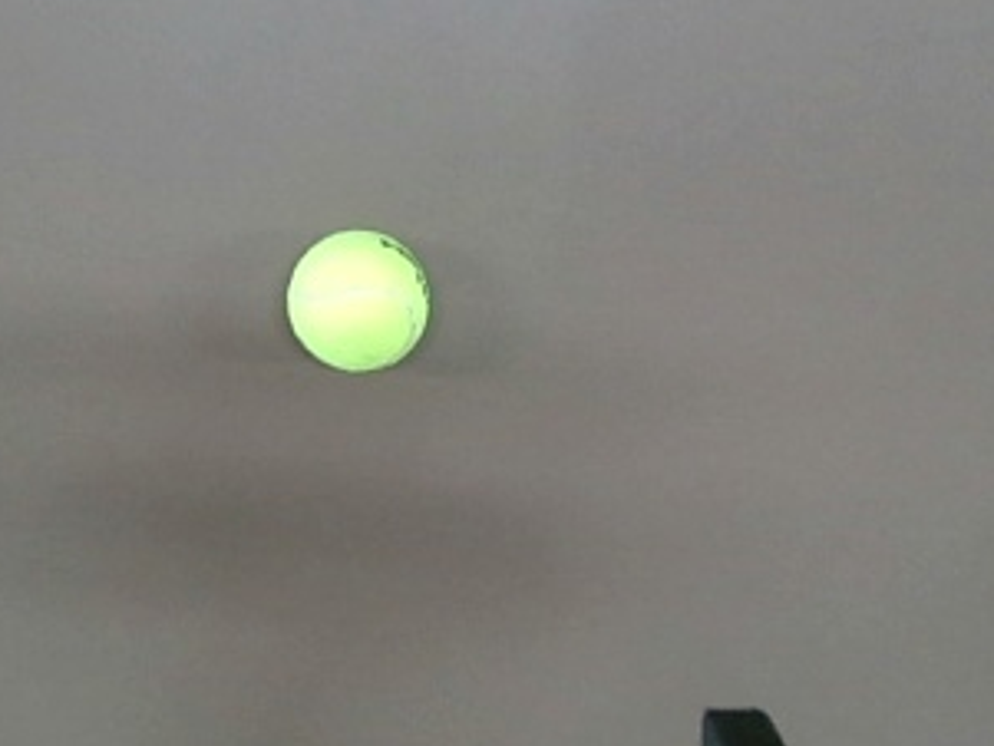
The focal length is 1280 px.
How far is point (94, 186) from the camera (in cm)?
61.8
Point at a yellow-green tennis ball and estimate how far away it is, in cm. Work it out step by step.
Position in the image: (358, 288)
Opposite edges: (288, 302), (427, 302)
Span in pixels = 427 - 288 = 139 px
Real span ≈ 6.4 cm
Depth = focal length * real span / span in pixels = 1280 * 6.4 / 139 = 58.9 cm
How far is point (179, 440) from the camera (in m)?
0.641
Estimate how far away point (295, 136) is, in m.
0.618
